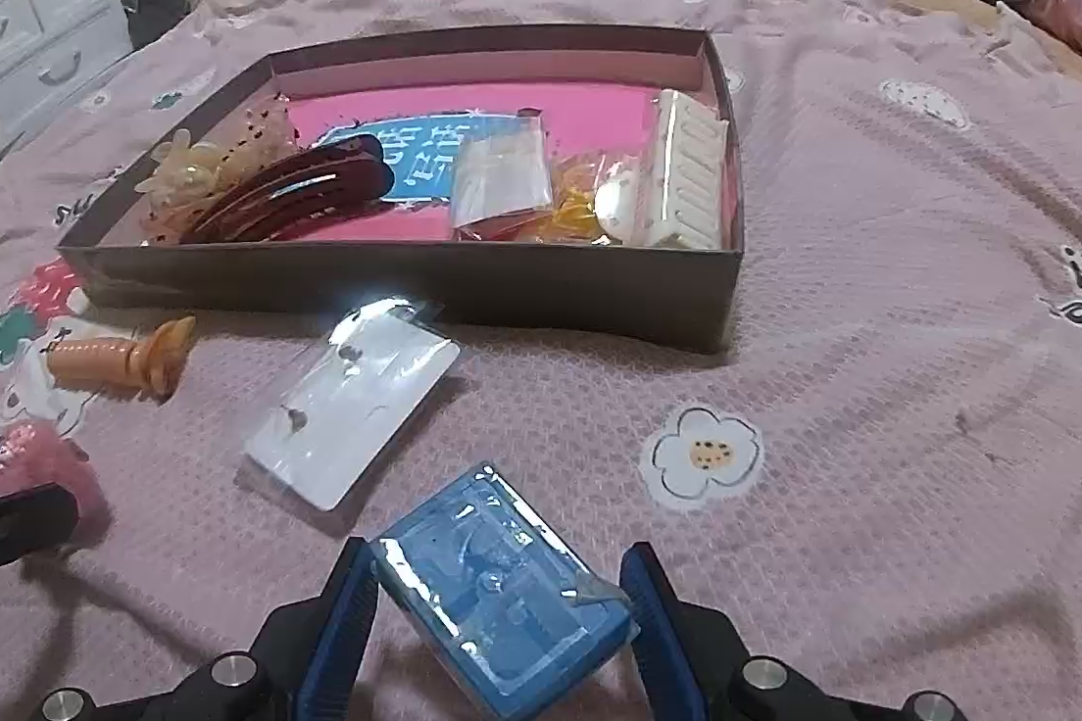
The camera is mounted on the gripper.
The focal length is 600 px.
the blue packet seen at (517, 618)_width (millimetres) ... 29
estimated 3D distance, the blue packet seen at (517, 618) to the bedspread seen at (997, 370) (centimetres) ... 18.5
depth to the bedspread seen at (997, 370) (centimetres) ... 15.4
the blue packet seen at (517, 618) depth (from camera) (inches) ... 3.8
